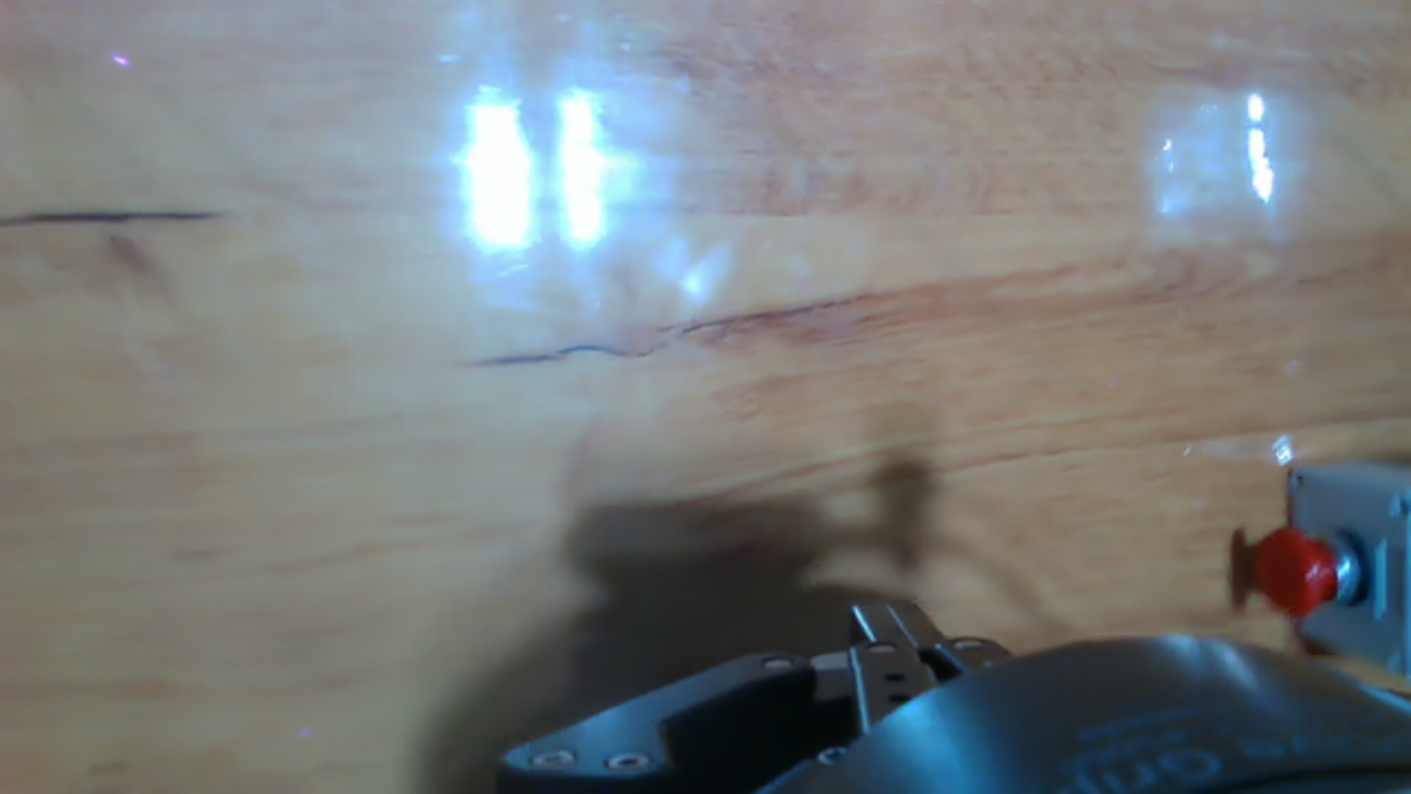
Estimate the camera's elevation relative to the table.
0.398 m.
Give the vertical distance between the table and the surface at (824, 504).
0.000 m.
